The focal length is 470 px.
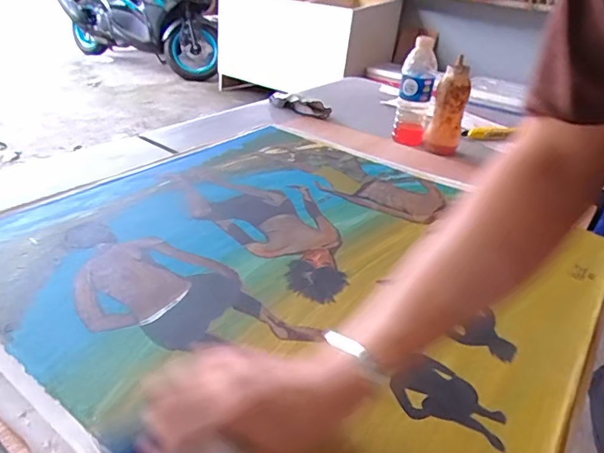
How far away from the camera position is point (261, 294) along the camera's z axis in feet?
1.593

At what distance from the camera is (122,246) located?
0.524 metres

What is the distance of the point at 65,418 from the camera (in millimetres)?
340

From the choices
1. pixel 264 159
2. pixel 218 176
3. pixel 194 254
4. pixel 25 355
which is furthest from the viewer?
pixel 264 159

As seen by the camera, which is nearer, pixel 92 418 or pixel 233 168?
pixel 92 418

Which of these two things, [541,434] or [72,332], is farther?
[72,332]

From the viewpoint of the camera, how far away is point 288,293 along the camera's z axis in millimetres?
491

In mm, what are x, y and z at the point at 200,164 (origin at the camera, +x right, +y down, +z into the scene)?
(-163, -100, 745)

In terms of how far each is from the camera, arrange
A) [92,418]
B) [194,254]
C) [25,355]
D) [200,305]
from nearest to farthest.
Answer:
[92,418] → [25,355] → [200,305] → [194,254]

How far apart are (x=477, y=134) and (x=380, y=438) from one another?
79.4 centimetres

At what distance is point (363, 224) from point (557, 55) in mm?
352

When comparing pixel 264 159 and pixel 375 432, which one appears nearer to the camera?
pixel 375 432

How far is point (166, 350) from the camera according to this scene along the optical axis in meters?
0.409

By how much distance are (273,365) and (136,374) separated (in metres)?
0.123

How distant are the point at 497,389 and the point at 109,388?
324 mm

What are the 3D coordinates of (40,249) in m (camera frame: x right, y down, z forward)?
(-0.294, 0.025, 0.513)

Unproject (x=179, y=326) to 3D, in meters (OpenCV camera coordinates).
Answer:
(-0.116, 0.095, 0.438)

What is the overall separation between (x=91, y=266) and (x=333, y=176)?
1.295 feet

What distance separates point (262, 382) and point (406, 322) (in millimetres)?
115

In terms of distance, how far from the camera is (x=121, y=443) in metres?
0.321

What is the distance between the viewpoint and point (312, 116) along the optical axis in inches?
40.11

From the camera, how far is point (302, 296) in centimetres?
49.1

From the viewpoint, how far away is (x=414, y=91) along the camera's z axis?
89.5cm
